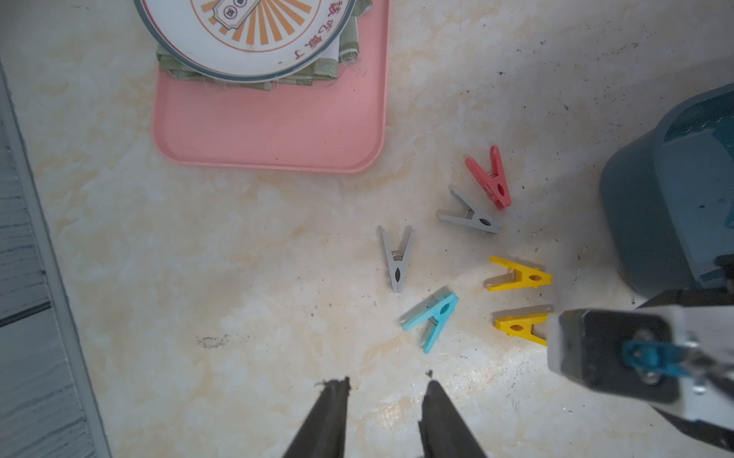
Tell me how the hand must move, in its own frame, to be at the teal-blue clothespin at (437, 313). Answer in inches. 2 inches to the right, 3 inches down, 4 inches forward
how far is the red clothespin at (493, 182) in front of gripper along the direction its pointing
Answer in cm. 17 centimetres
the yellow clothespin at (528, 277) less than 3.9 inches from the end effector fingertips nope
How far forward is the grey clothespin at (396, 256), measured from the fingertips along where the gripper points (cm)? 15 centimetres
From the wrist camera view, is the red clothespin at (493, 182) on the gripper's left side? nope
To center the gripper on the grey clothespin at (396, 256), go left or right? right
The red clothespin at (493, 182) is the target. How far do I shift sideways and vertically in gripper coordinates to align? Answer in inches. 4 inches to the right, 1 inch up
